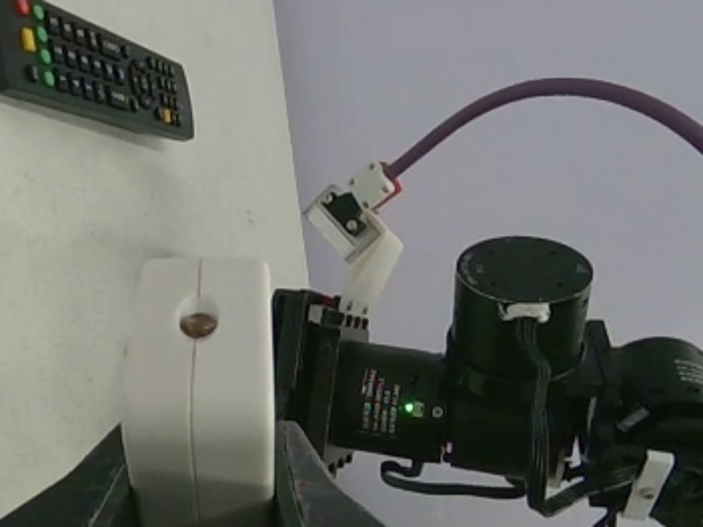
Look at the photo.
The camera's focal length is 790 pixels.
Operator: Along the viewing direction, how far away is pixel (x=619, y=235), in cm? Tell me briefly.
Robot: Looking through the camera, pixel (x=619, y=235) is about 80.6 centimeters away.
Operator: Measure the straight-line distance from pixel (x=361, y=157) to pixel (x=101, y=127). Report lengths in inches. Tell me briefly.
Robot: The estimated distance from pixel (x=101, y=127) to pixel (x=361, y=157) is 18.0 inches.
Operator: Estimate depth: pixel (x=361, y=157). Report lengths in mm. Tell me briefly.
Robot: Seen from the camera, pixel (x=361, y=157) lies at a depth of 855 millimeters.
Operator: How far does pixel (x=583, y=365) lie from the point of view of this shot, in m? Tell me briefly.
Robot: Pixel (x=583, y=365) has a depth from the camera of 0.371 meters.
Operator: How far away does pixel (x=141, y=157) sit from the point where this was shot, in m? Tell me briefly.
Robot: Relative to the camera, pixel (x=141, y=157) sits at a depth of 0.468 meters.
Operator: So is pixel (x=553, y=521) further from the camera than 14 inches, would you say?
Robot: yes
